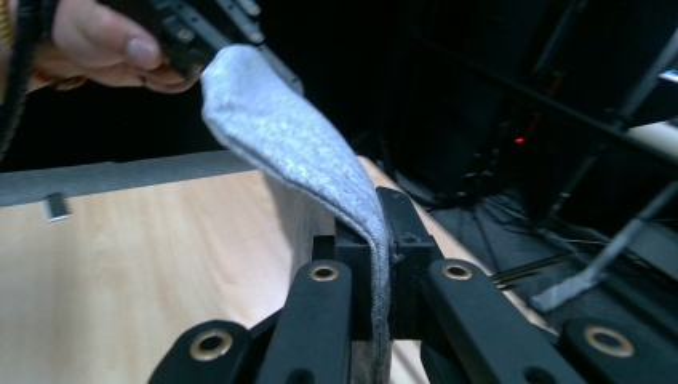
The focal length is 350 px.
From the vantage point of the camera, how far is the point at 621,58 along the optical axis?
4.221 feet

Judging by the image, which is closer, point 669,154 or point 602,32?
point 669,154

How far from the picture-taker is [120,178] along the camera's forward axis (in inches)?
46.63

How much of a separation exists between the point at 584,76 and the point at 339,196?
187.5 centimetres

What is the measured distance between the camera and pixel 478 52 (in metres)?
1.386

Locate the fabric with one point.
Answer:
(296, 152)

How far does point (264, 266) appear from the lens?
0.445 metres

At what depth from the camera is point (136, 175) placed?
1.214m

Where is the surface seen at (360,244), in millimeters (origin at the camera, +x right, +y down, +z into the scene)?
(5, 12, 81)

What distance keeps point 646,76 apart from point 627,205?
79.2 centimetres

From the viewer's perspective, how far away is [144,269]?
406 mm

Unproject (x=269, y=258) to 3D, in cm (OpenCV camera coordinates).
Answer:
(-9.1, 8.8, 45.8)

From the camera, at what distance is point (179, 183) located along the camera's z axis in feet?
1.767

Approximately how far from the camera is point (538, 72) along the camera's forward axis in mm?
1703

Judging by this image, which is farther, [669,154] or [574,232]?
[574,232]

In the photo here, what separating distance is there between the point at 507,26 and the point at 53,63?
56.48 inches

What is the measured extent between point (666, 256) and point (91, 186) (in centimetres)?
203.3

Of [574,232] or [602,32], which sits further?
[574,232]
